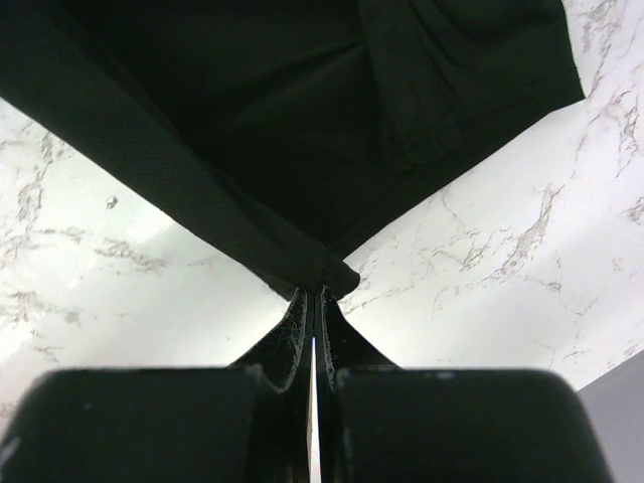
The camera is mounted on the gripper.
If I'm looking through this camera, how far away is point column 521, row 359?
30.7 cm
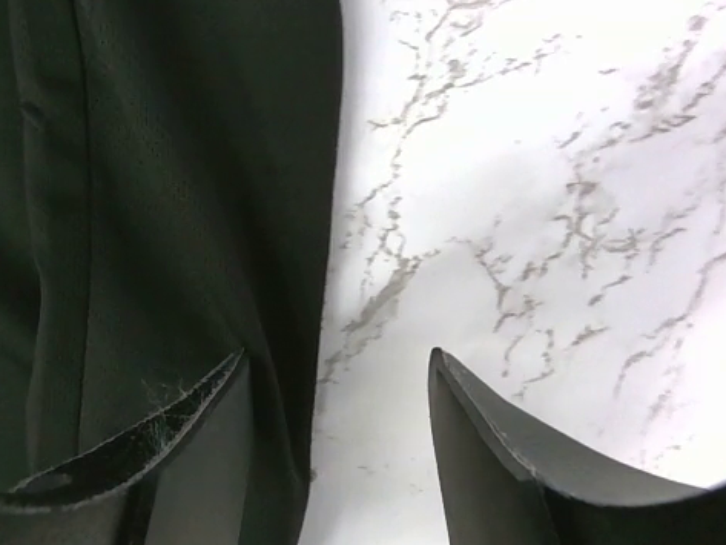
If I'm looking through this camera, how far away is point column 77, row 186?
14.3 cm
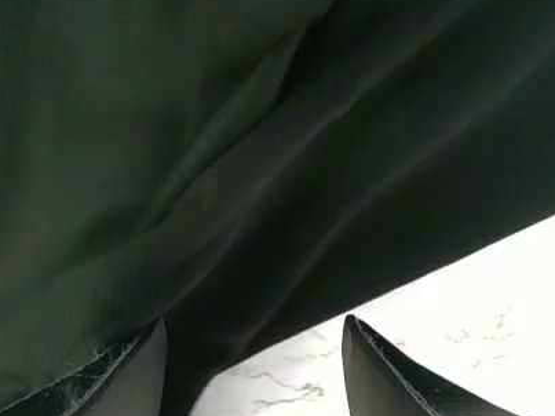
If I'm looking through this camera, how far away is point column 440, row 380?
9.6 cm
